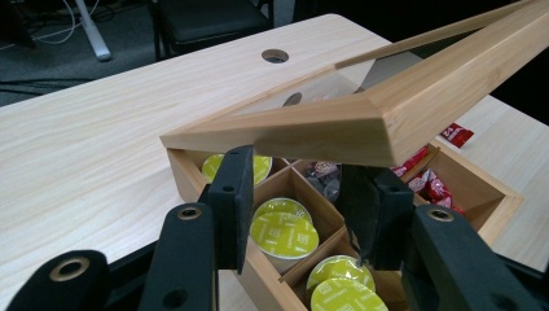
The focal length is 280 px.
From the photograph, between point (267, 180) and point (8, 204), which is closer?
point (267, 180)

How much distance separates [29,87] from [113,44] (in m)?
0.49

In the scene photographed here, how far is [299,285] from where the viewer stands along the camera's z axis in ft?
0.73

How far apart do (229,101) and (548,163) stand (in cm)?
45.1

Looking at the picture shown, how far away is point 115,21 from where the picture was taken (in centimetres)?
178.3

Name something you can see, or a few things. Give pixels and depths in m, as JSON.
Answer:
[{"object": "loose red packet", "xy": [457, 135], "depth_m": 0.387}, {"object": "capsules", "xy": [285, 233], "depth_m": 0.215}]

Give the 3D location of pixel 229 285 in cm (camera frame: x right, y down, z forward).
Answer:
(-4.0, 11.5, 24.9)

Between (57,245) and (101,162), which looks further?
(101,162)

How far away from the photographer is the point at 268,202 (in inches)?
9.56

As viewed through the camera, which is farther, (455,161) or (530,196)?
(530,196)

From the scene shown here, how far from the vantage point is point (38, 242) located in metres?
0.26

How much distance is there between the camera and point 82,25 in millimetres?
1711

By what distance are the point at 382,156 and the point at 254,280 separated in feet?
0.54

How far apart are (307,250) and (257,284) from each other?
0.04 metres

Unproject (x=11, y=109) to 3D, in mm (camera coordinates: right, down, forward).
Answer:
(-346, -61, 366)

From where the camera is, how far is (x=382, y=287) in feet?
0.71

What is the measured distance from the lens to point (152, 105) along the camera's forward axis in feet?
1.29

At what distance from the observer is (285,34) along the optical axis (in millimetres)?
568
